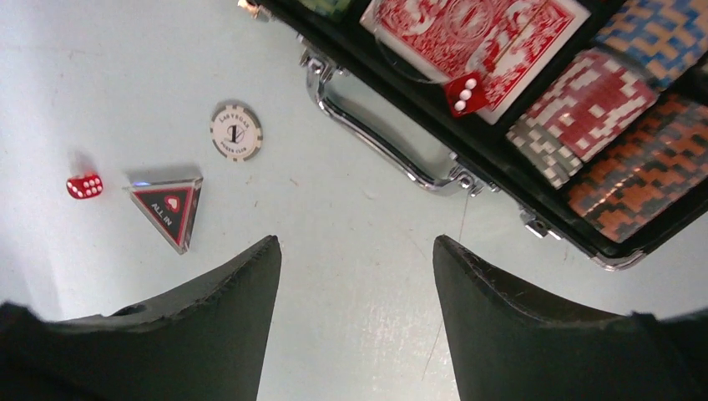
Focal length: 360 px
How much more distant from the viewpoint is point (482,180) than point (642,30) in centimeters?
4.4 centimetres
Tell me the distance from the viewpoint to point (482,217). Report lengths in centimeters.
23.5 centimetres
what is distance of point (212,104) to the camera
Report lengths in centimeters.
25.2 centimetres
